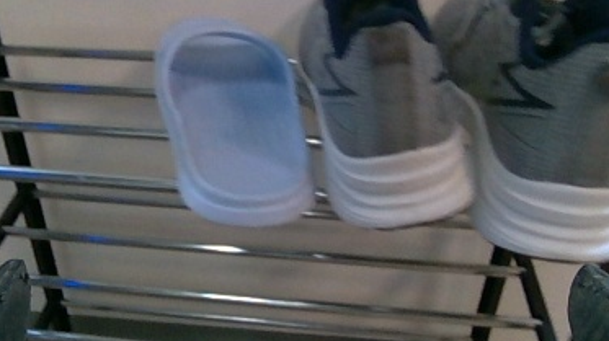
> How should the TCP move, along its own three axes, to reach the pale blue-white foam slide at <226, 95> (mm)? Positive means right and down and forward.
[-23, 130, 326]
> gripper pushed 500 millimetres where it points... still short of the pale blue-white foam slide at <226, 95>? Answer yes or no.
No
